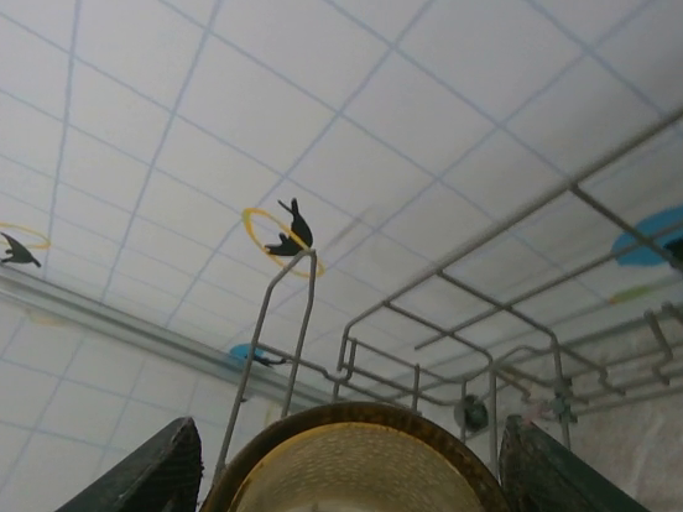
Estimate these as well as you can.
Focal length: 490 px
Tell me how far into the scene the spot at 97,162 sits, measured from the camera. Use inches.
16.3 in
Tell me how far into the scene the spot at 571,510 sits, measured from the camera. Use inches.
2.4 in
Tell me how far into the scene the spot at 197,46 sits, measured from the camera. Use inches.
11.9 in
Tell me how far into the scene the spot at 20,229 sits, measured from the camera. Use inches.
20.9 in
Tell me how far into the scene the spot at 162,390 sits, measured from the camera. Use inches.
26.7 in
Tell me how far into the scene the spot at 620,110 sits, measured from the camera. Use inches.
11.0 in
